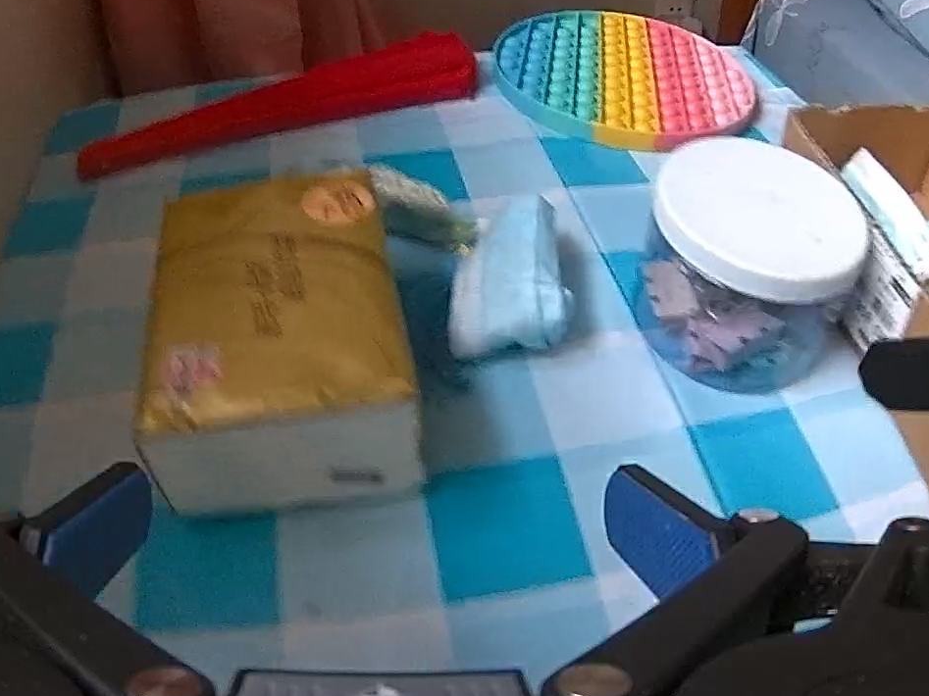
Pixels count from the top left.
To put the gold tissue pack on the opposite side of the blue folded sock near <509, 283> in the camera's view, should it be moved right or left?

right

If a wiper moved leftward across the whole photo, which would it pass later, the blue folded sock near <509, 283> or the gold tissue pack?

the gold tissue pack

